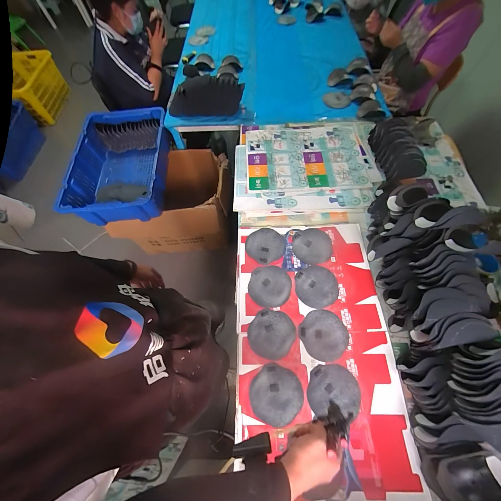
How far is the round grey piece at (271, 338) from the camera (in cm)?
69.6
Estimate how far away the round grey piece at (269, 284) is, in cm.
76.1
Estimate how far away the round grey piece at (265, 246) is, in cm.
82.5
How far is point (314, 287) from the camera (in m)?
0.753
